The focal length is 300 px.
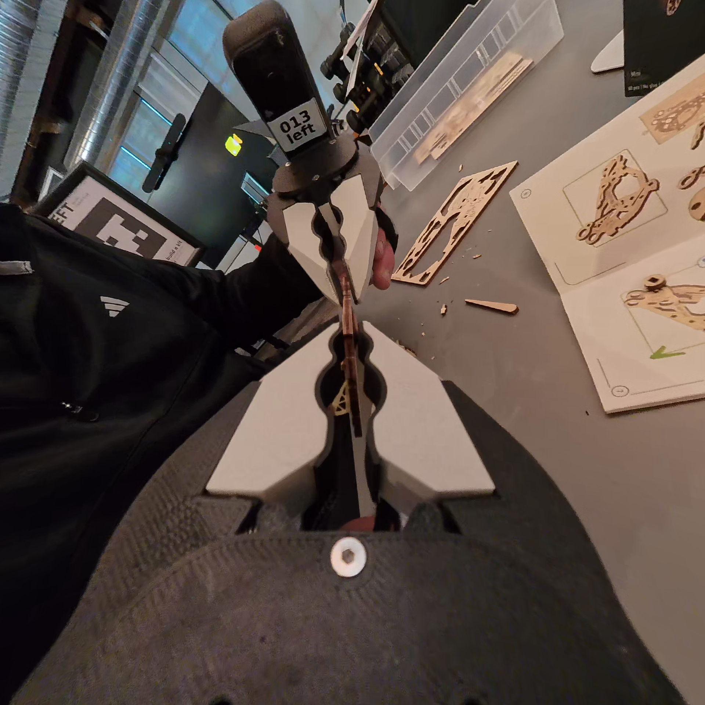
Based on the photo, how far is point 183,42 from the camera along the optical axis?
3.676 metres

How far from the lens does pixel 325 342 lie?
0.373 feet

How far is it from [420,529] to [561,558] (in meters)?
0.025

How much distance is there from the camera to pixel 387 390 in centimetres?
9.1

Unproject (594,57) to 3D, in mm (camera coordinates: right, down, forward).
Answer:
(262, -319, 320)

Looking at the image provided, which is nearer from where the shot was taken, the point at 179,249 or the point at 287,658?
the point at 287,658

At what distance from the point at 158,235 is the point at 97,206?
13.1 cm

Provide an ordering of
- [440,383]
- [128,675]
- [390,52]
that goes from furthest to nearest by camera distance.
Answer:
[390,52], [440,383], [128,675]

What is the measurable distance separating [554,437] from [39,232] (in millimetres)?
493

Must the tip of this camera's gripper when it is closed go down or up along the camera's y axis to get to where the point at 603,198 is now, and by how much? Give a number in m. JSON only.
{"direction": "up", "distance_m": 0.079}

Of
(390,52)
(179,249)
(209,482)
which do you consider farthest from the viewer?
(179,249)

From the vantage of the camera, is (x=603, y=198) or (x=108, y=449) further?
(x=108, y=449)

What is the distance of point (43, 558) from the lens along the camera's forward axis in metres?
0.181

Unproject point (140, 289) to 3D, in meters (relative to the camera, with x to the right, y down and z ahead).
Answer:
(-0.257, -0.076, 0.358)

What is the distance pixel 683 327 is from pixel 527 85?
17.87 inches

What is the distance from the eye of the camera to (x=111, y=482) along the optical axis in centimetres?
21.8

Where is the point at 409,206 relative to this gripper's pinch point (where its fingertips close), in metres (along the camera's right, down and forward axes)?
(0.096, -0.234, 0.350)

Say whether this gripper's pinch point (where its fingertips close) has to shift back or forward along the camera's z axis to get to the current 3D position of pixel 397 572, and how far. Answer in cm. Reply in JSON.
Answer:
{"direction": "back", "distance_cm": 10.5}

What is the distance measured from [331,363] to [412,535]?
60mm

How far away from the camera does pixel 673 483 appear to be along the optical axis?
11.7 centimetres

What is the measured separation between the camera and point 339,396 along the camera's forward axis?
12.91 inches

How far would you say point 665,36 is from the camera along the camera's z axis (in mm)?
195

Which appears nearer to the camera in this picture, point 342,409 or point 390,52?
point 342,409

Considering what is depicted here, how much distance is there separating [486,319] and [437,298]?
73 mm

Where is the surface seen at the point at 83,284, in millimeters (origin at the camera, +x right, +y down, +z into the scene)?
(-279, -70, 306)

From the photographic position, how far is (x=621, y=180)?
6.87 inches

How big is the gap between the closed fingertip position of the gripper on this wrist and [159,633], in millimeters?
127
